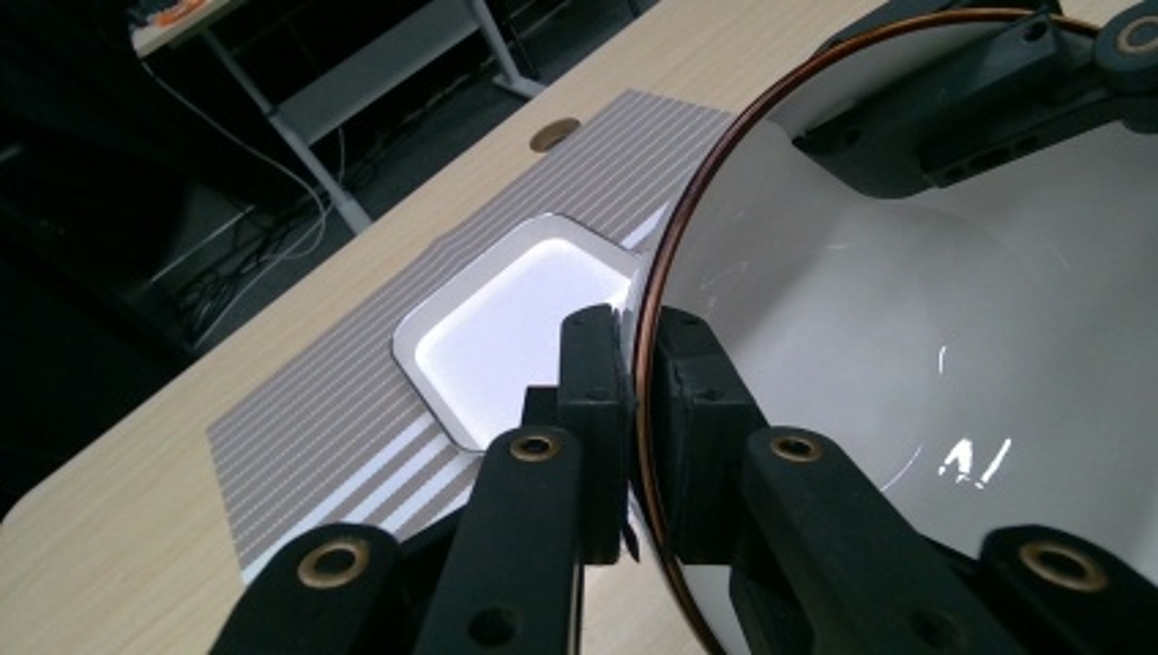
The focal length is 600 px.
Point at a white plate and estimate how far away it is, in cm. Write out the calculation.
Position in the image: (476, 337)
Endpoints: (426, 400), (609, 244)
Size in the image = √((609 - 426)² + (400 - 244)²) = 240 px
Real size ≈ 15.2 cm
Depth = focal length · real size / size in the image = 600 · 15.2 / 240 = 38.0 cm
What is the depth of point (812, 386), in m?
0.147
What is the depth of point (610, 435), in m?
0.076
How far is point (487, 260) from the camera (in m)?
0.420
